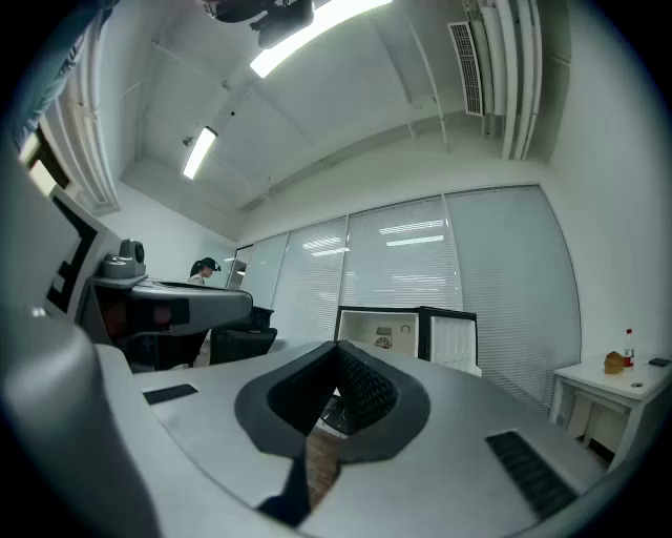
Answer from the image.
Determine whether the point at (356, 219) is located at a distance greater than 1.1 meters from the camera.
Yes
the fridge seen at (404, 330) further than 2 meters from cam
No
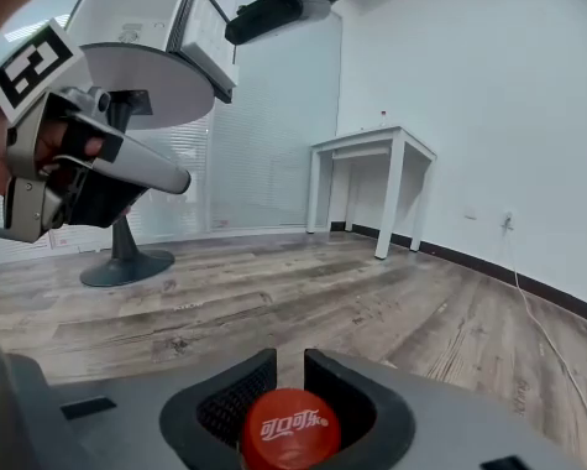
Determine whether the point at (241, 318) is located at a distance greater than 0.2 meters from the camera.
Yes
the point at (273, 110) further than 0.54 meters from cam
Yes
